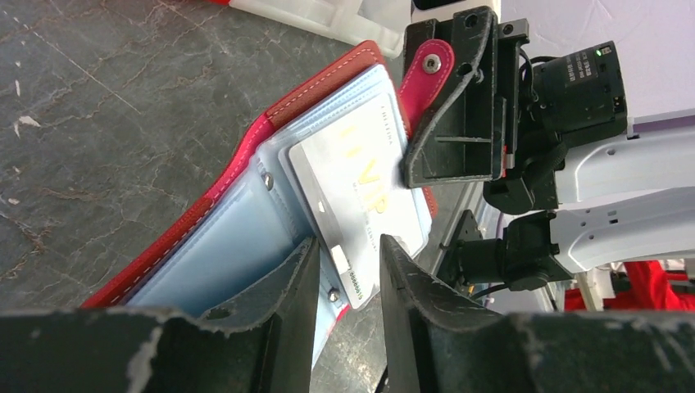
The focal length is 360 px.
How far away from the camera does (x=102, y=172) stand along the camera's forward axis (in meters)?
0.201

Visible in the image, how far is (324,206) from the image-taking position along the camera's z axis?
138 mm

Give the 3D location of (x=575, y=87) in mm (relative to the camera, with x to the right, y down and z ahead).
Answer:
(161, -80, 255)

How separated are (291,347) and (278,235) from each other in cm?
5.6

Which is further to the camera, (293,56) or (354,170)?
(293,56)

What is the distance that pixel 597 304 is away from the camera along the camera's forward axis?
126.9 centimetres

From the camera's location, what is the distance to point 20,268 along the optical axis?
168mm

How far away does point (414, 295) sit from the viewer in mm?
83

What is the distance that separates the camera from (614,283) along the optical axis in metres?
1.274

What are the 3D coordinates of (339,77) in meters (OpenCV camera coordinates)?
(-0.005, -0.046, 0.136)

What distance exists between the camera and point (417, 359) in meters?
0.062

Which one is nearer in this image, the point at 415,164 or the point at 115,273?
the point at 415,164

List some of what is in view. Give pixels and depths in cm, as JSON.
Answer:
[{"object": "grey credit card", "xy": [352, 184], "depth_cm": 14.5}]

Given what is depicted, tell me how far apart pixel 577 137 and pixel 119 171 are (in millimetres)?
327

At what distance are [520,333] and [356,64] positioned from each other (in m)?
0.127

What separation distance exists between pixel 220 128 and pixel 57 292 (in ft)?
0.467

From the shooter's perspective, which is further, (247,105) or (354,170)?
(247,105)

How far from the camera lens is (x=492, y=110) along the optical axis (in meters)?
0.208
